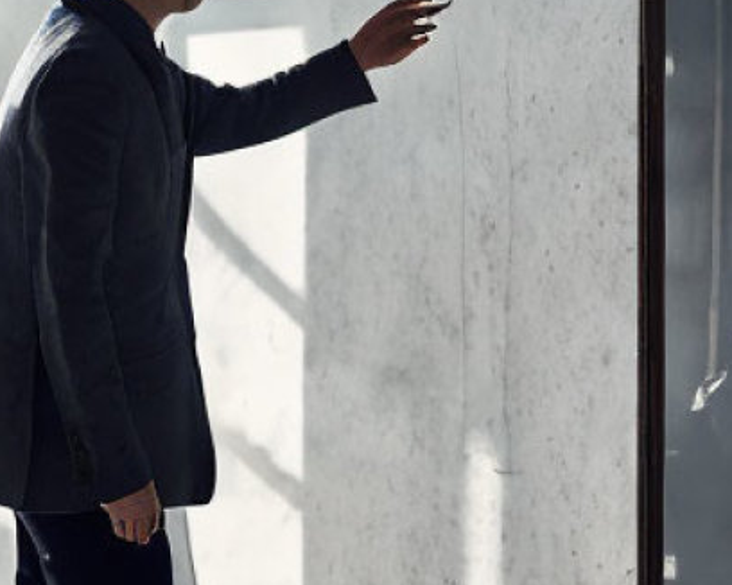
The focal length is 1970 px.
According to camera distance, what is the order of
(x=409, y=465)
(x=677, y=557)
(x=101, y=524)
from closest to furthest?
(x=101, y=524), (x=677, y=557), (x=409, y=465)

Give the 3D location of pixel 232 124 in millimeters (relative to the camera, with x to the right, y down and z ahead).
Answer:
(-194, -244, 2850)

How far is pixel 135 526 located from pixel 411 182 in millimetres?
1457

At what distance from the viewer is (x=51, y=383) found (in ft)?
8.17

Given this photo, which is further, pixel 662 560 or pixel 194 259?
pixel 194 259

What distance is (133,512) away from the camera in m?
2.43

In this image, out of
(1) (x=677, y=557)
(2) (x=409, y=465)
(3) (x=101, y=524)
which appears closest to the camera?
(3) (x=101, y=524)

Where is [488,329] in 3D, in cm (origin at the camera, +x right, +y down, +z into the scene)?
(22, 7, 365)

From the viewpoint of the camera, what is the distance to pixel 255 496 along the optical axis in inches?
157

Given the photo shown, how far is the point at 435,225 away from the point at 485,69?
0.31m

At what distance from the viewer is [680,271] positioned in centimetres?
307

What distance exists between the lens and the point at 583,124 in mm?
3522

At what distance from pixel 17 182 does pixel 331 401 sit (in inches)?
56.6

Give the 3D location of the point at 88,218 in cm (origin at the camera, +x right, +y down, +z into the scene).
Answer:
(-34, -9, 243)

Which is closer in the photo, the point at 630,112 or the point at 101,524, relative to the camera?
the point at 101,524

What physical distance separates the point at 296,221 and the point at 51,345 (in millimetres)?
1534

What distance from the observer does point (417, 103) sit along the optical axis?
3743 mm

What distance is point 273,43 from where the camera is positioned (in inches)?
157

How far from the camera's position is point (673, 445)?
3.09 meters

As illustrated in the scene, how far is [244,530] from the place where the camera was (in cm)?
400

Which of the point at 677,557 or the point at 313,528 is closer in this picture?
the point at 677,557

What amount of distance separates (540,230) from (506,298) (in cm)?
14

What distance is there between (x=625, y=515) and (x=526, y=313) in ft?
1.33
